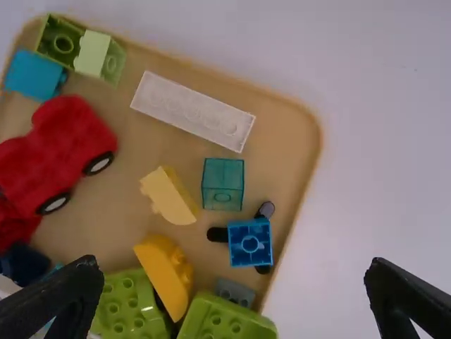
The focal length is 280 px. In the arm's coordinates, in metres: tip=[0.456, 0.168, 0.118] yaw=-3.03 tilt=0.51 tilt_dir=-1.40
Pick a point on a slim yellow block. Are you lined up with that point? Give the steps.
Slim yellow block: pixel (162, 258)
Going straight down, the gripper lands at: (238, 226)
Gap right in the image: about -0.057 m
Gap up in the image: about -0.023 m
Image right, in the arm's axes = (cos(yaw), sin(yaw)) = (cos(-3.03), sin(-3.03)) = (-0.994, -0.111)
Image up, in the arm's axes = (-sin(yaw), cos(yaw)) = (0.111, -0.994)
Move = gap right * image right + gap up * image up = -0.057 * (-0.994, -0.111) + (-0.023) * (0.111, -0.994) = (0.054, 0.029) m
Goal = tip + move = (0.456, 0.168) + (0.054, 0.029) = (0.510, 0.197) m
Distance to move = sqrt(0.054^2 + 0.029^2) = 0.061 m
Lined up (within 0.02 m)? 0.061 >= 0.02, so no
